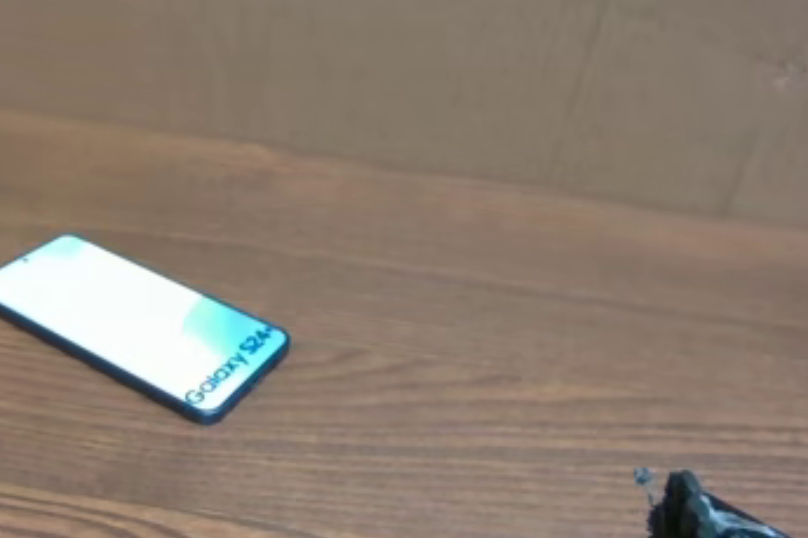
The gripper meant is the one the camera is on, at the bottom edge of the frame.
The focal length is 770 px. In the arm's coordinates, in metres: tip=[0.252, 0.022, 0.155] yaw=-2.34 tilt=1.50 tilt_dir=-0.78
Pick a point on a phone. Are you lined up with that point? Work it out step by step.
Phone: at (158, 334)
Where the gripper would land if lowered straight down: below the image
Offset right in the image ≈ -0.048 m
Offset up in the image ≈ 0.247 m
Image right, in the arm's axes = (cos(yaw), sin(yaw)) = (cos(-2.34), sin(-2.34)) = (-0.696, -0.718)
Image up, in the arm's axes = (-sin(yaw), cos(yaw)) = (0.718, -0.696)
Move = offset right * image right + offset up * image up = -0.048 * (-0.696, -0.718) + 0.247 * (0.718, -0.696) = (0.211, -0.137) m
Target = tip + move = (0.252, 0.022) + (0.211, -0.137) = (0.463, -0.115) m
Length of the move = sqrt(0.211^2 + (-0.137)^2) = 0.252 m
Lined up (within 0.02 m)? 0.252 >= 0.02, so no
